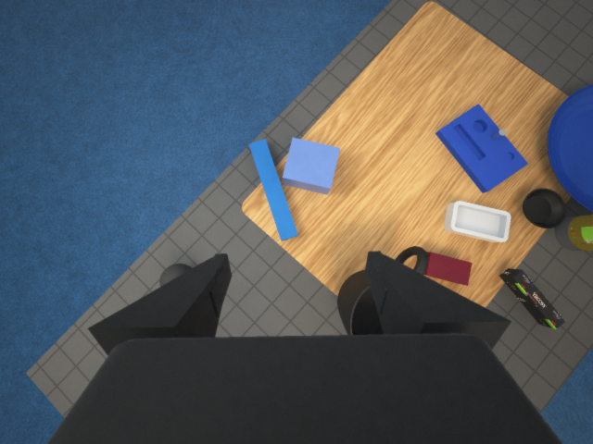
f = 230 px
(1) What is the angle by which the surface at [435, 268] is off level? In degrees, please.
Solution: 0 deg
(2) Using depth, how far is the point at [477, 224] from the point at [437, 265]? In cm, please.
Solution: 8.5 cm
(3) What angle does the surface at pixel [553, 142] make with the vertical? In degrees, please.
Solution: 66 deg
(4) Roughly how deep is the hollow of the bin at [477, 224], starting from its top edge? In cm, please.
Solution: 1.0 cm
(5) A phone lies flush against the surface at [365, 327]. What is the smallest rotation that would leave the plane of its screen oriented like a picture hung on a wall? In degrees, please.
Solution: 90 deg
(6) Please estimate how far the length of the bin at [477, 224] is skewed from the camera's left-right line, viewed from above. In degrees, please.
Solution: 14 deg
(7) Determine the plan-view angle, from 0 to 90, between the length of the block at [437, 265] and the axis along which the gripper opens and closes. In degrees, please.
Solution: 16 deg
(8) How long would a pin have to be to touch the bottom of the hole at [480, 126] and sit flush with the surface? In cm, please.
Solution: 0.7 cm
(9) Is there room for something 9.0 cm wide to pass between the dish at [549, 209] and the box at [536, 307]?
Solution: no
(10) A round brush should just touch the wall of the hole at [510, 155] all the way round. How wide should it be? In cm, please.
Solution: 1.0 cm
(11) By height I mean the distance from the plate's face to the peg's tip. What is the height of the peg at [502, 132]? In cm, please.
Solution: 1.3 cm
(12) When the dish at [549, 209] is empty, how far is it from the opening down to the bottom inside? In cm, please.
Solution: 0.9 cm
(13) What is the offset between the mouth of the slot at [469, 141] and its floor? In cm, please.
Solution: 0.5 cm
